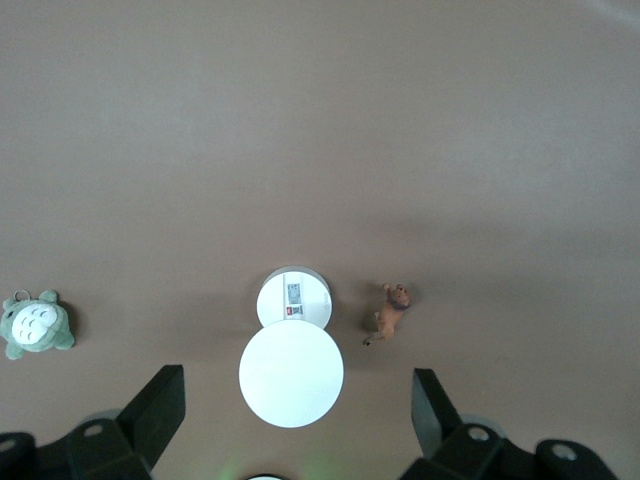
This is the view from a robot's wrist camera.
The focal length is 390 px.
[request] Which one is farther, camera-wise: point <418, 432> or point <271, 243>?
A: point <418, 432>
B: point <271, 243>
[reply] B
[request] How far off is the lion @ <393, 312> from whoever took this picture?
A: 107.5 inches
B: 23.3 inches
C: 50.0 inches
D: 231.1 inches
[reply] B
[request] What's the depth of point <441, 208> in this frame?
A: 11.9 inches
B: 24.5 inches
[reply] B
